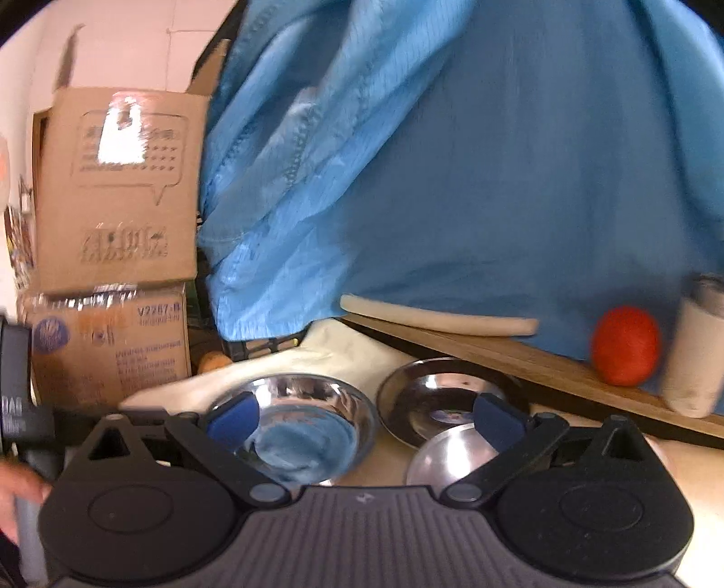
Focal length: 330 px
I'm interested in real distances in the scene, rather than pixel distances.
From the spot at (395, 417) to the spot at (382, 176) it is 26.5 cm.
The segment joining the spot at (93, 291) and the spot at (469, 115) has a length of 41.5 cm.
Weighing the spot at (93, 291) against the spot at (382, 176) for camera distance, the nearer is the spot at (93, 291).
Straight-line distance, the spot at (409, 408) to the spot at (183, 333): 26.8 cm.
The spot at (395, 417) sits 31.3 cm from the camera.
